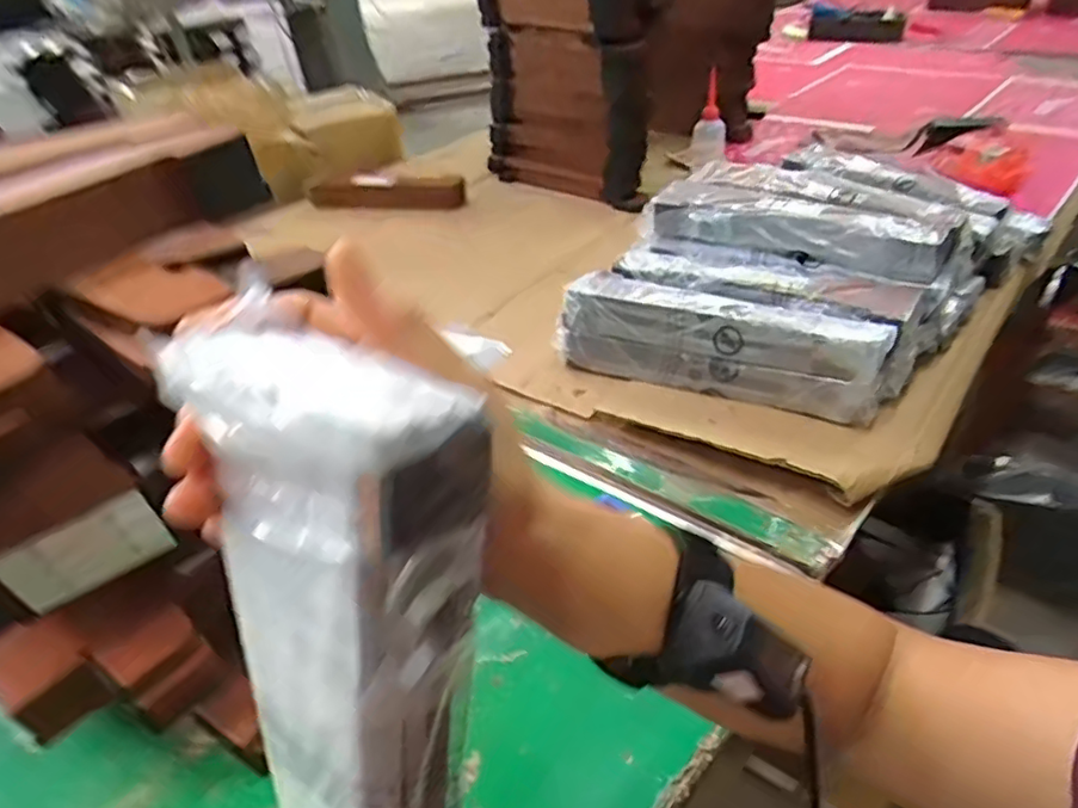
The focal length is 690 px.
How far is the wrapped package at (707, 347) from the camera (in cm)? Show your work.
Edge pixels: (559, 315), (880, 377)
Actual size ~ 37.8 cm
Size in pixels = sqrt((880 - 559)**2 + (377 - 315)**2) = 327 px
Distance from the camera = focal length * actual size / size in pixels = 690 * 37.8 / 327 = 79.8 cm
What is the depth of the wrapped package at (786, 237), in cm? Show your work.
Edge pixels: (652, 203), (948, 258)
Actual size ~ 37.3 cm
Size in pixels = sqrt((948 - 652)**2 + (258 - 203)**2) = 301 px
Distance from the camera = focal length * actual size / size in pixels = 690 * 37.3 / 301 = 85.5 cm
